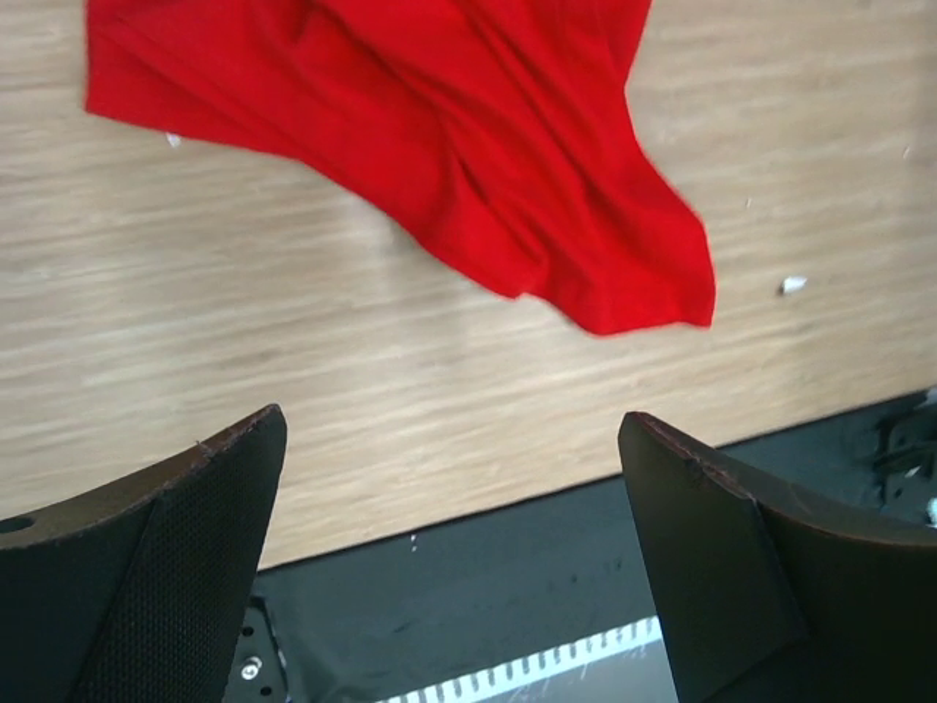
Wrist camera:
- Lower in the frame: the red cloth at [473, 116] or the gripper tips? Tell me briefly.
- The gripper tips are lower in the frame.
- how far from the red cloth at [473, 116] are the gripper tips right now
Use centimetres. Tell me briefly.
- roughly 15.5 cm
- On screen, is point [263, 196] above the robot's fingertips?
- yes
